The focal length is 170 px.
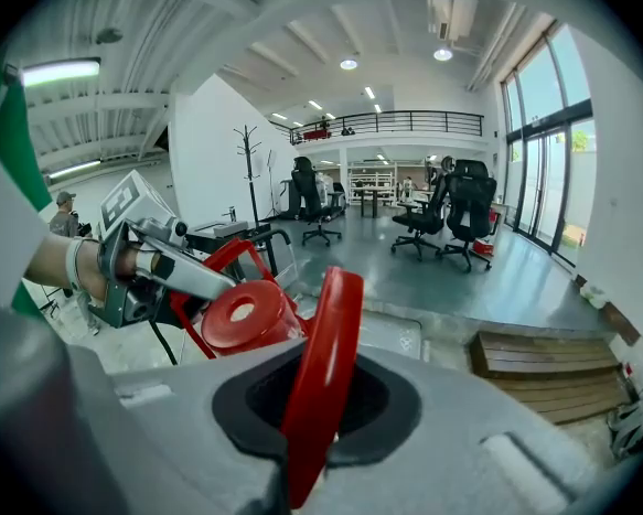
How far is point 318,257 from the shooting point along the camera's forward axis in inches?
78.20

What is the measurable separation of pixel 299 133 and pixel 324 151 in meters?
1.434

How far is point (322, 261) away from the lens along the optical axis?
6.152 feet

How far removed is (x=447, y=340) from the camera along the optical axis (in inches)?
40.59

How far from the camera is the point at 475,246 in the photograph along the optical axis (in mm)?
1802

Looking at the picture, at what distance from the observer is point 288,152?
4.337 metres

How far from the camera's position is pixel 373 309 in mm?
1238

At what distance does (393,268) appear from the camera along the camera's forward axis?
164.0 cm

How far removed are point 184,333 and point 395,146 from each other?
22.987ft

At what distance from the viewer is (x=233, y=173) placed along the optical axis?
265.8cm

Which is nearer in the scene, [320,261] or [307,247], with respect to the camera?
[320,261]

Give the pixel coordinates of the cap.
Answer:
(244, 314)

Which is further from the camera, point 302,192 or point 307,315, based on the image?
point 302,192

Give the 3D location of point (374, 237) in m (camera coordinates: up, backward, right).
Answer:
(0.313, -2.548, 0.837)

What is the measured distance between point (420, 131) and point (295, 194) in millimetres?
4732

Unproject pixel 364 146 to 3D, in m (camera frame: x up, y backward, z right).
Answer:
(4.023, -5.225, 1.544)

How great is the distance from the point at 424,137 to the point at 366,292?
599.6cm

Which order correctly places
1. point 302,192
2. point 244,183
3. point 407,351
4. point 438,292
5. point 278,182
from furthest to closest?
point 278,182
point 244,183
point 302,192
point 438,292
point 407,351
